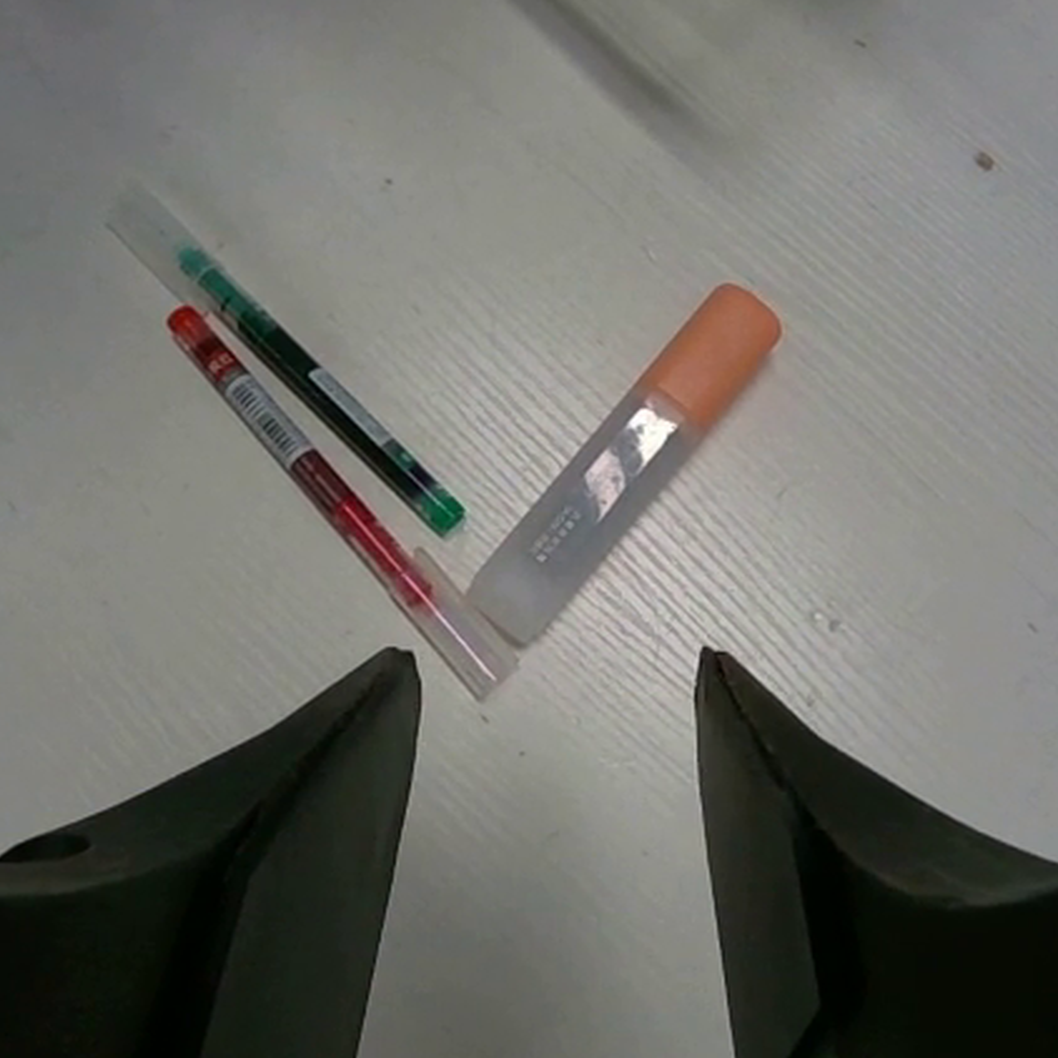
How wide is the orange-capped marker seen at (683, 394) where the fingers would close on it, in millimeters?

Around 25 millimeters, I'd say.

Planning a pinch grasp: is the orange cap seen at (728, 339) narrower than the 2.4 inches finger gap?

yes

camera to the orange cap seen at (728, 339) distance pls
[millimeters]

276 millimeters.

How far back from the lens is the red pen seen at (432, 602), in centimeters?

Approximately 27 centimeters.

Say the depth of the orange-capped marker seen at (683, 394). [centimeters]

28 centimeters from the camera.

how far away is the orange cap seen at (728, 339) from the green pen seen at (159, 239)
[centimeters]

approx 17 centimeters

